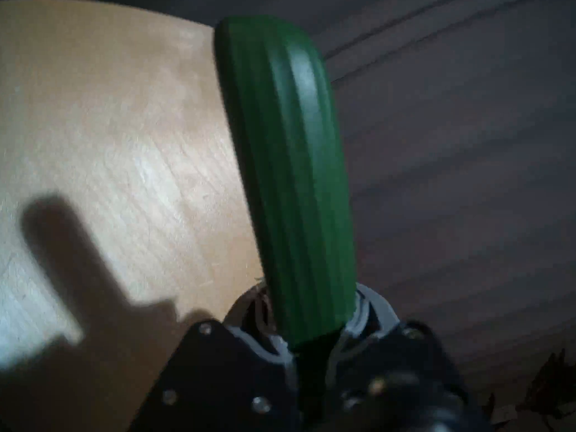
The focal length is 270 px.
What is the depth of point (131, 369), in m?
0.12
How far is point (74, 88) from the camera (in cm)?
13.3
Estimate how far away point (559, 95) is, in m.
0.79
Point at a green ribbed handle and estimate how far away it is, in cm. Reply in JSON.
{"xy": [276, 89], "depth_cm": 6.1}
